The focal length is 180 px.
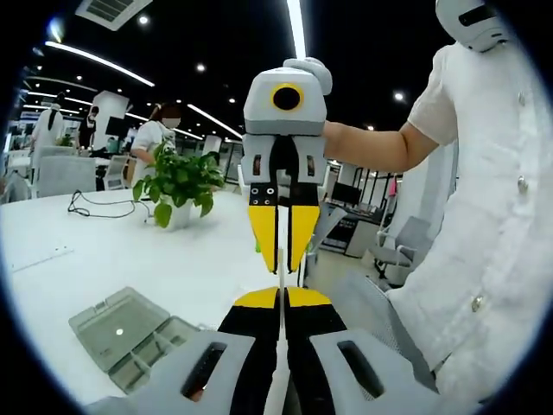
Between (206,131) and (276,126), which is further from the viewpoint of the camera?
(206,131)

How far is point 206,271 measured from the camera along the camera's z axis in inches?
16.77

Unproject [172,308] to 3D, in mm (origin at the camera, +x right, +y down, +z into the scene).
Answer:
(-206, 193, 263)

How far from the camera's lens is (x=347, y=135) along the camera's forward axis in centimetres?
26.5

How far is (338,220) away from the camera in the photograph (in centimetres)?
120.2

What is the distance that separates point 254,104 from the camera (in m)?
0.142

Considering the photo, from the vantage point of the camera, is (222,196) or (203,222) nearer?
(203,222)

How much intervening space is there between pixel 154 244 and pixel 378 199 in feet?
16.812

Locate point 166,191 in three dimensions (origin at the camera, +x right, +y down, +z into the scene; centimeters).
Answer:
(-39.1, -5.2, 53.7)

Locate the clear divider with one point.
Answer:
(281, 270)

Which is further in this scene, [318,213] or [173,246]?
[173,246]

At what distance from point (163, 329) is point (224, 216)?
814 millimetres

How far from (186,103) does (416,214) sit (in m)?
5.580

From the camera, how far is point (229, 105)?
4187 mm

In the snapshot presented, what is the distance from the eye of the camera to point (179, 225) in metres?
0.622

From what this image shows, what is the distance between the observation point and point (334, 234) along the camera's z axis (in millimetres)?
2952

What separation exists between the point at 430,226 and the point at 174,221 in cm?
225.4

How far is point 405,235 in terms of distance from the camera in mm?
1840
